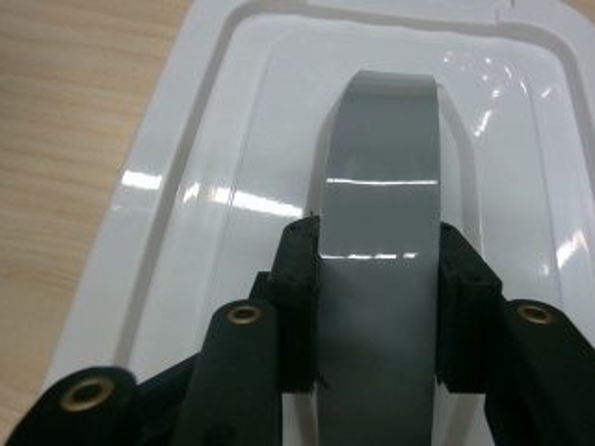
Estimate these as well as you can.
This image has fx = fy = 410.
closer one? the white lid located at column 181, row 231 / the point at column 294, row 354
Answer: point at column 294, row 354
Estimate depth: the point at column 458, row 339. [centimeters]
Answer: 7.1
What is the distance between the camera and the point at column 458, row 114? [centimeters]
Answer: 14.8
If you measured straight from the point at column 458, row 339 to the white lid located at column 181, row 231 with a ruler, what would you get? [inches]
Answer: 3.4
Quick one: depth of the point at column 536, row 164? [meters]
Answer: 0.138
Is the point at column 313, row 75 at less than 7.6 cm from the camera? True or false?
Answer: False.
